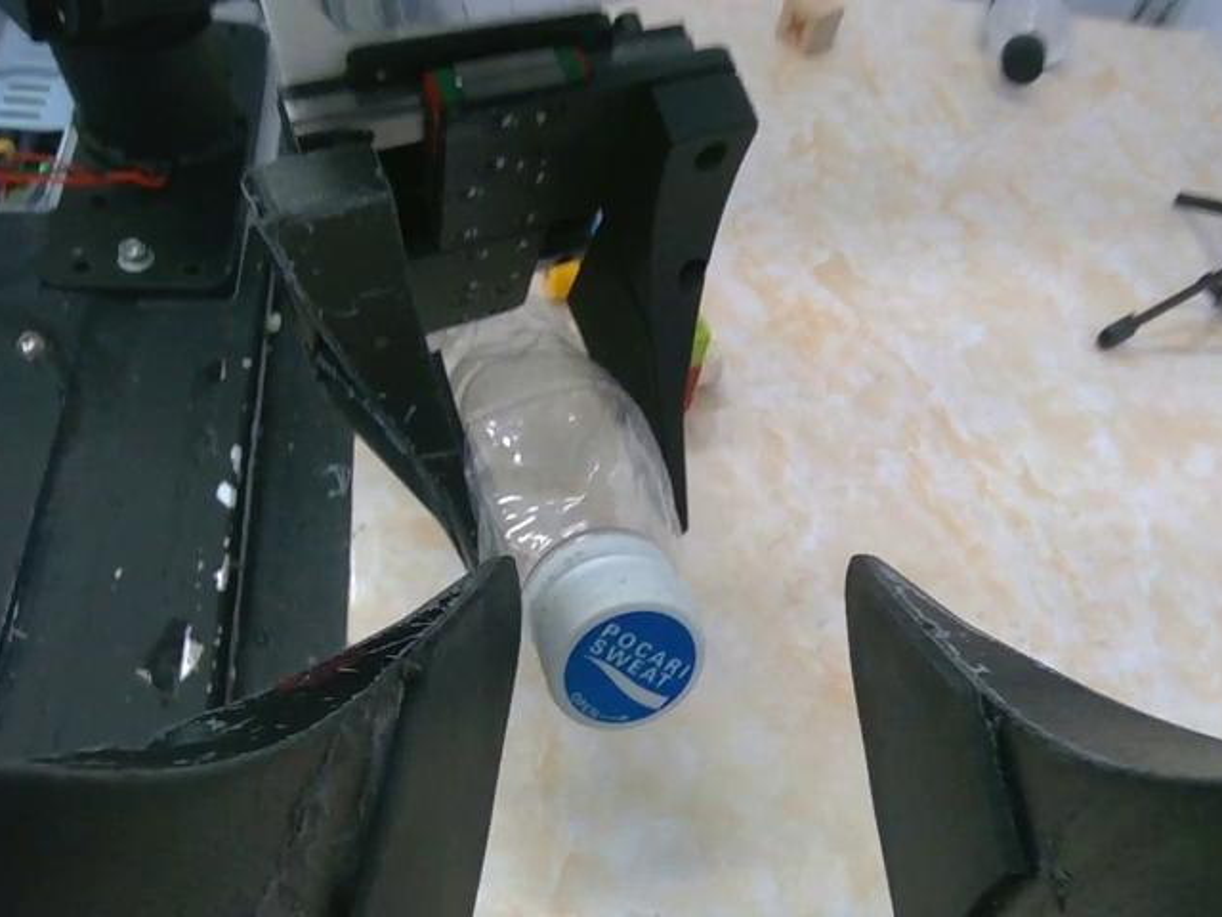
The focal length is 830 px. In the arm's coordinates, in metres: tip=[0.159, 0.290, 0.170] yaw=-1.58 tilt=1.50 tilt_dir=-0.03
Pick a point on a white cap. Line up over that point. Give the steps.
White cap: at (608, 593)
Spot straight below the gripper: (681, 585)
Error right in the picture ≈ -0.013 m
Error up in the picture ≈ -0.003 m
Picture right, in the arm's axes = (cos(yaw), sin(yaw)) = (cos(-1.58), sin(-1.58)) = (-0.009, -1.000)
Picture up, in the arm's axes = (-sin(yaw), cos(yaw)) = (1.000, -0.009)
Move = error right × picture right + error up × picture up = -0.013 × (-0.009, -1.000) + (-0.003) × (1.000, -0.009) = (-0.003, 0.013) m
New position = tip + move = (0.159, 0.290) + (-0.003, 0.013) = (0.156, 0.303) m
Distance to move = √((-0.003)² + 0.013²) = 0.013 m
Lined up to begin with (within 0.02 m)? 0.013 < 0.02, so yes
